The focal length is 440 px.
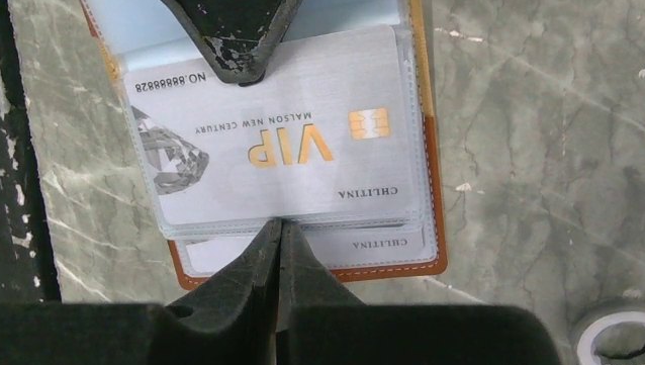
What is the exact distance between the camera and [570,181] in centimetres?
14.3

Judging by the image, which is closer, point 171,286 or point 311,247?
point 311,247

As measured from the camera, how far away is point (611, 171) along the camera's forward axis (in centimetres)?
14.0

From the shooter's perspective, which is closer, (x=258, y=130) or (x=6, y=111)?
(x=258, y=130)

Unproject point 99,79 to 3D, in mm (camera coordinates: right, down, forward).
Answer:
(-80, -37, 152)

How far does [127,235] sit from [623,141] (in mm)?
178

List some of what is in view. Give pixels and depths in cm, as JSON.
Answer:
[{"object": "silver card", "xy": [287, 152], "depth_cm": 13.7}]

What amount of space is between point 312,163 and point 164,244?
0.077m

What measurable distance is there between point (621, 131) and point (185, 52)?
0.436ft

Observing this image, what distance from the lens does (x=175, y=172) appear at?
0.145m

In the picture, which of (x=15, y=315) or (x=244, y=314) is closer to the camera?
(x=15, y=315)

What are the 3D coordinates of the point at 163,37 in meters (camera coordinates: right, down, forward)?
(-0.048, -0.044, 0.129)

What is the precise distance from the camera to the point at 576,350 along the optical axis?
6.08 inches

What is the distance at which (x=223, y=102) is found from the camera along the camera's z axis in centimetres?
13.3

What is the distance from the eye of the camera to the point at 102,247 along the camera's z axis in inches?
7.05

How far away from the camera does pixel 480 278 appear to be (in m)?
0.160

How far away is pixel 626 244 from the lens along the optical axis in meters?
0.148

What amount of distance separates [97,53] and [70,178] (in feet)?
0.174
